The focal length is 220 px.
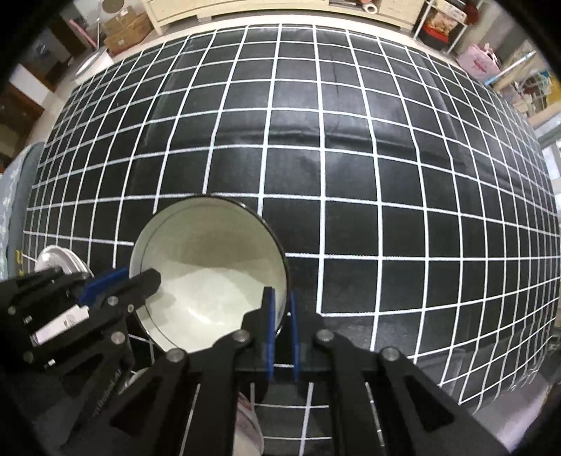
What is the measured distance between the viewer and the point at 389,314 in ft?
0.61

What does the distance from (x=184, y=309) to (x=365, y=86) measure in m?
0.33

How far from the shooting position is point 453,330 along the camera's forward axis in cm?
18.1

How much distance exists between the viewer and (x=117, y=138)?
206 mm

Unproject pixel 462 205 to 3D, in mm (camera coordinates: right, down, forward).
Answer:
(231, -42, 197)

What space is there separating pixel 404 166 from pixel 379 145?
0.04m

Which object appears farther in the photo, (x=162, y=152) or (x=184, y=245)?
(x=162, y=152)

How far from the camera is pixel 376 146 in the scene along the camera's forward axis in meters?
0.20

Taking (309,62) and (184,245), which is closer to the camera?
(184,245)

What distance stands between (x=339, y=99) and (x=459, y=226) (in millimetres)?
212

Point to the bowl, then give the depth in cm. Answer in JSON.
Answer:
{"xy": [207, 263], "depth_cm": 16.9}

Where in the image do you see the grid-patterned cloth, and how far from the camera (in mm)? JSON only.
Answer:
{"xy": [351, 175], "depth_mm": 198}

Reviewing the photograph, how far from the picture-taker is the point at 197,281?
0.17 m

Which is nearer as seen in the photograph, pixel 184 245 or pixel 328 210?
pixel 184 245

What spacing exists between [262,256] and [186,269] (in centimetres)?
6.8

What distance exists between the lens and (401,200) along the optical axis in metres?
0.20

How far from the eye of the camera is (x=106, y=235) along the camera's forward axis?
193 mm

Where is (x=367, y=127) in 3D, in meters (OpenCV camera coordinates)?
(0.099, -0.126, 0.205)

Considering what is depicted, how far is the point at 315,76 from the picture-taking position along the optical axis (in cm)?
21.2
